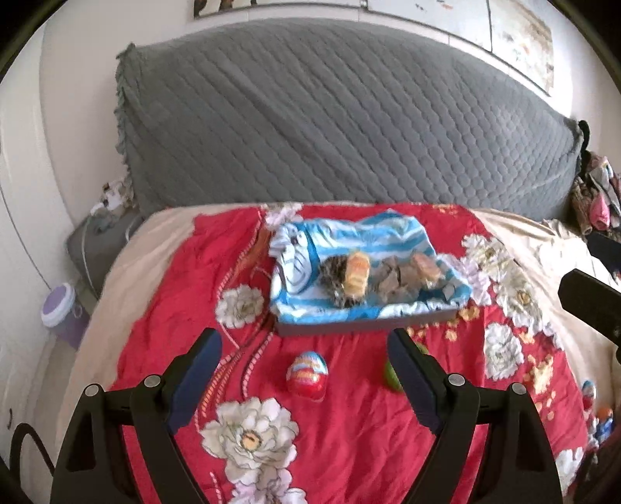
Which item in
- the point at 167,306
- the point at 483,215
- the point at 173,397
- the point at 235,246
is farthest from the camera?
the point at 483,215

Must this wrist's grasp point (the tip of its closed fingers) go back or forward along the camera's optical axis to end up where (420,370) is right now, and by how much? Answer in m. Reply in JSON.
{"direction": "back", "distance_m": 0.053}

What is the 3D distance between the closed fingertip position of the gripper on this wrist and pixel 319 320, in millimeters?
200

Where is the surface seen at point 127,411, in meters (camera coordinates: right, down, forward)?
(-0.063, 0.051, 0.054)

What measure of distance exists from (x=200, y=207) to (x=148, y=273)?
11.15 inches

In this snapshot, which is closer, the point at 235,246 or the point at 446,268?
the point at 446,268

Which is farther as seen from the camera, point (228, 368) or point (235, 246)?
point (235, 246)

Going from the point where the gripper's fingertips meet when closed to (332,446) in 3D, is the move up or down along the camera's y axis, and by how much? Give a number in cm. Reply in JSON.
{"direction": "down", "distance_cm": 18.7}

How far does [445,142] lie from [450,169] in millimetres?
93

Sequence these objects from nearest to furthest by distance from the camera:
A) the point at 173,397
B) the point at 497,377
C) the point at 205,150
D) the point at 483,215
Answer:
the point at 173,397 → the point at 497,377 → the point at 205,150 → the point at 483,215

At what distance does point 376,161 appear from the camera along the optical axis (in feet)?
2.092

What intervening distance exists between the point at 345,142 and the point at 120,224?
0.820 m

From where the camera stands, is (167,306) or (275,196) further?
(275,196)

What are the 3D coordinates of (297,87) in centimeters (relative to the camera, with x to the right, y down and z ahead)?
(-2.5, -47.9, 51.4)

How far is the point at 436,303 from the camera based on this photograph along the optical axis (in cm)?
33.9

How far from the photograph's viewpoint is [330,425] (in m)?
0.256

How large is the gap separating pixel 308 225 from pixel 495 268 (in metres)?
0.440

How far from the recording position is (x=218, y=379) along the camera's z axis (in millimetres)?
293

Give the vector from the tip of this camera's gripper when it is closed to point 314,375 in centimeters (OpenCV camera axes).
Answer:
(1.0, 10.2, 14.7)

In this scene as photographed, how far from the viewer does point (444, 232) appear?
0.522 m

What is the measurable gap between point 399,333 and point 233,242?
1.512 ft

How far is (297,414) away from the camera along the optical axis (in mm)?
270

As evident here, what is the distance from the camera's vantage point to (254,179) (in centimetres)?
65.0

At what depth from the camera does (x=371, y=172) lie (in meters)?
0.655

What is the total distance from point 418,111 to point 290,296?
0.639 meters

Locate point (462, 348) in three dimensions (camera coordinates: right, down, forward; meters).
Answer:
(0.249, 0.132, 0.310)

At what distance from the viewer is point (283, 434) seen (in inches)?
9.87
